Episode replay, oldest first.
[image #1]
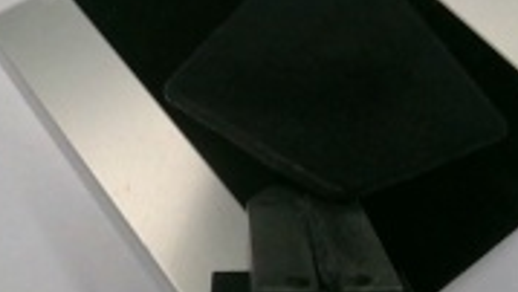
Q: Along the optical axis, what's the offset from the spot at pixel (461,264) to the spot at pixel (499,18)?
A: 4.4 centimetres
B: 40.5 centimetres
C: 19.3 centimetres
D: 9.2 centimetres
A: A
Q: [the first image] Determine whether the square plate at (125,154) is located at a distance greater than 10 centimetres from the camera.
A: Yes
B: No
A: A
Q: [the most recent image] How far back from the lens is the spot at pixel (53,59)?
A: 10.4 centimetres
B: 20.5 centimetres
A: B
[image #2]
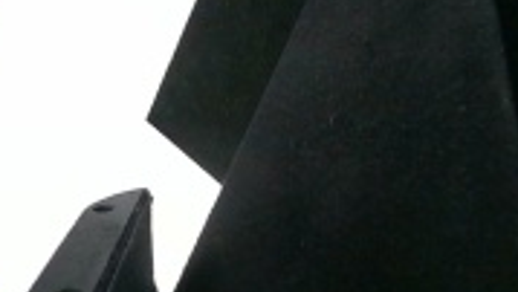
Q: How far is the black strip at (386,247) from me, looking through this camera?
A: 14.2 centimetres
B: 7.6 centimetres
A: B
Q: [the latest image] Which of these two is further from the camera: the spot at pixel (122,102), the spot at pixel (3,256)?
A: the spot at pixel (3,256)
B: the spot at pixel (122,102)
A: A
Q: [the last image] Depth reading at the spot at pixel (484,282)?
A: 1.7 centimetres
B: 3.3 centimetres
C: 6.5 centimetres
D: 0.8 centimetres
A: C
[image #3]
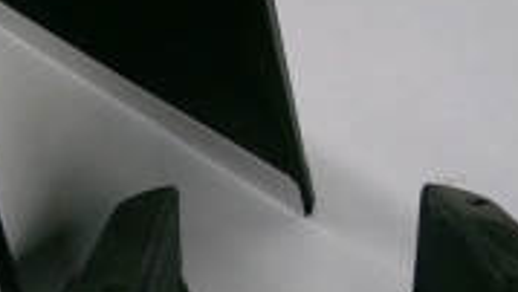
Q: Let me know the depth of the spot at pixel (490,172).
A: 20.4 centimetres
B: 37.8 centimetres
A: A
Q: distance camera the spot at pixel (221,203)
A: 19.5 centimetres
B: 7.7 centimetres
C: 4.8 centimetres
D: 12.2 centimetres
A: A
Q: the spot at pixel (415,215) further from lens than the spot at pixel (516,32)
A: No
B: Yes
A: A
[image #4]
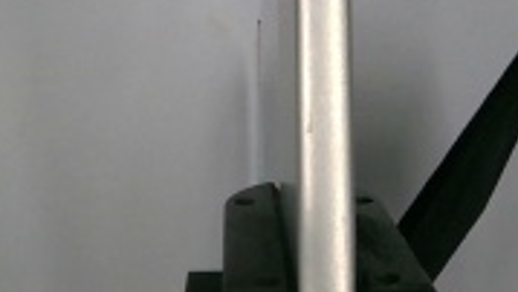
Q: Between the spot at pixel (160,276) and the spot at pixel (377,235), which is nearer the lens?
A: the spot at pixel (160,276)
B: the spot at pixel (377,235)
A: B
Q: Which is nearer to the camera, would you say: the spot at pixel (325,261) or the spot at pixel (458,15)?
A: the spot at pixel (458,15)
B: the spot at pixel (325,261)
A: B
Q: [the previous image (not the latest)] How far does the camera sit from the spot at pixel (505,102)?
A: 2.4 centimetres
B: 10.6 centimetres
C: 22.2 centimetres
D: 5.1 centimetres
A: C
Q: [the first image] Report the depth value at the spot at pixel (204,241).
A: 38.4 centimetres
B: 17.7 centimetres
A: B
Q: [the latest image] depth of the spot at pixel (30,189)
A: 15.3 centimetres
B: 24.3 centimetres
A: B
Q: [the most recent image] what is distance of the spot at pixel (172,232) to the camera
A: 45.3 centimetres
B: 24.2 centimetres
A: B
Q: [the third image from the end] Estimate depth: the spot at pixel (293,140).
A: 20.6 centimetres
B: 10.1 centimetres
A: B
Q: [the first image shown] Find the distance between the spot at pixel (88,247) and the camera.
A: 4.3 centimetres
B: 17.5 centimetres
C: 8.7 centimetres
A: B
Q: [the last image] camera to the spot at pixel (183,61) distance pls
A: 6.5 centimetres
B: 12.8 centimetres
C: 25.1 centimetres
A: C
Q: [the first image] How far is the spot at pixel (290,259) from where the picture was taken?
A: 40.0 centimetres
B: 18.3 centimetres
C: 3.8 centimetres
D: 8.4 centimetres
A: D
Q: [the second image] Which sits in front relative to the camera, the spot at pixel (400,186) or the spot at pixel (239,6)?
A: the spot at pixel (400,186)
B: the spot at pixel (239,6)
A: A
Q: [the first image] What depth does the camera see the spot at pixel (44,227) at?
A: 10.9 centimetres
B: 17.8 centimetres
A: B
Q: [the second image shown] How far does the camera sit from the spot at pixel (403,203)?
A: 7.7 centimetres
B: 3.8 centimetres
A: A
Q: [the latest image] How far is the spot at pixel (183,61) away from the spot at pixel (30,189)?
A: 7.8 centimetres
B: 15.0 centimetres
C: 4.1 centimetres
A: A
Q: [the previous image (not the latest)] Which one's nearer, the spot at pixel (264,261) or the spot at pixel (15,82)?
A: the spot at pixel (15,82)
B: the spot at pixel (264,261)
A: B
